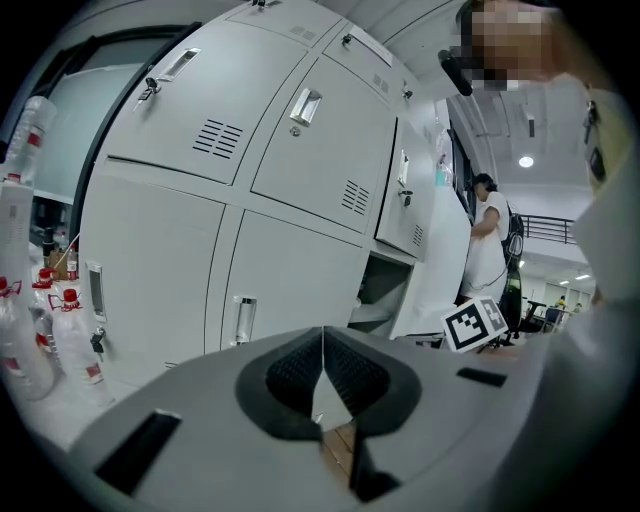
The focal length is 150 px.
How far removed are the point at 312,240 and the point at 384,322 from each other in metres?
0.51

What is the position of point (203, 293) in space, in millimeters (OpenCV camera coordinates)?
(-196, 63, 211)

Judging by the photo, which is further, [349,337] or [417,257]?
[417,257]

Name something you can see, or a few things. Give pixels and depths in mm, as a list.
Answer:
- shut lockers [291,199]: 259 mm

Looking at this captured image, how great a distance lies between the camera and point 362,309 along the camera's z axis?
0.56 meters

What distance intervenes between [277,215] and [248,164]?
10.1 centimetres

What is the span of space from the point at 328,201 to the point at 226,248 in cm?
20.8

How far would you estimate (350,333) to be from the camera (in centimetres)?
9.6

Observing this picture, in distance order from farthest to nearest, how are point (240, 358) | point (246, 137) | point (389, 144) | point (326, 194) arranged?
1. point (389, 144)
2. point (326, 194)
3. point (246, 137)
4. point (240, 358)

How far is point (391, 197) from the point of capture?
1.148 ft

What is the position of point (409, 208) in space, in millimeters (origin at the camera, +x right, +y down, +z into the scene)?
(265, -143, 402)

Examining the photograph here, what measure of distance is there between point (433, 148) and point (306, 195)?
26.04 inches

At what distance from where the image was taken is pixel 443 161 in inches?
21.71

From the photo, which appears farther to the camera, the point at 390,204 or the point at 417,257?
the point at 417,257

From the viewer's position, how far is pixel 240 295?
24.3 centimetres

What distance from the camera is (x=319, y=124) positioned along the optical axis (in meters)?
0.25

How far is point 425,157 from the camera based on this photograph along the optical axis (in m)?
0.44

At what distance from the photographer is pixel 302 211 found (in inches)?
10.72
